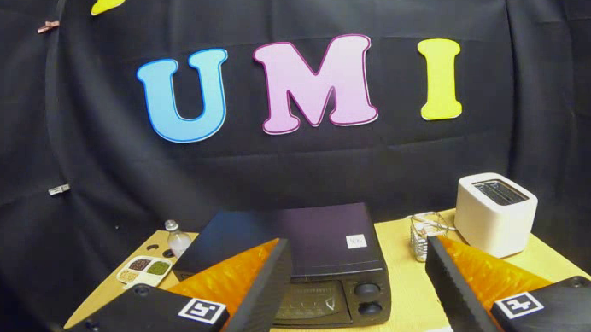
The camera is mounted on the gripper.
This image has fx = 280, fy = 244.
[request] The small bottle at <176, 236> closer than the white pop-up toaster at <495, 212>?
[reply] no
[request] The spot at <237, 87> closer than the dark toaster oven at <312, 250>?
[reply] no
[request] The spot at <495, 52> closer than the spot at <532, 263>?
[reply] no
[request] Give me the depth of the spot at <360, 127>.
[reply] 0.846 m
